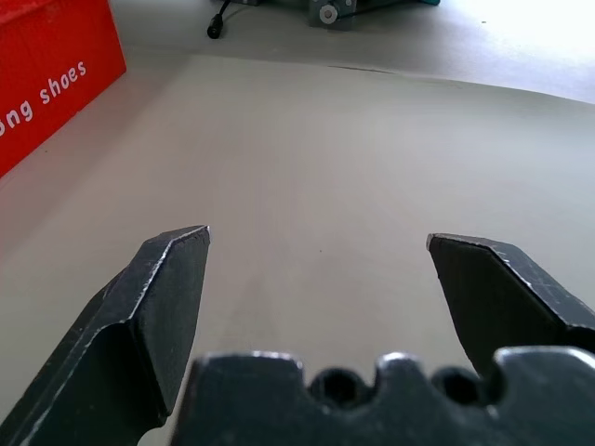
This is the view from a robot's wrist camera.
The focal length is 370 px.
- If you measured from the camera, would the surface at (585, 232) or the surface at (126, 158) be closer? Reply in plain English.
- The surface at (585, 232) sits closer.
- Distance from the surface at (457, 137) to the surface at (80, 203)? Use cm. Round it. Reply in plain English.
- ~20 cm
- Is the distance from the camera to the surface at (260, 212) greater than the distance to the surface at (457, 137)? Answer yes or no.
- No
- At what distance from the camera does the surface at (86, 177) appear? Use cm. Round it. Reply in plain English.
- The camera is 17 cm from the surface at (86, 177).
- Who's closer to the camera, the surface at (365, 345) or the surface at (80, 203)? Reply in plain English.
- The surface at (365, 345) is in front.
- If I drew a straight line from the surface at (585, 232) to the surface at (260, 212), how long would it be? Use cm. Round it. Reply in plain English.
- The distance is about 14 cm.
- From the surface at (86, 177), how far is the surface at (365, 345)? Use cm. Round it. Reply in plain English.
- Around 15 cm.
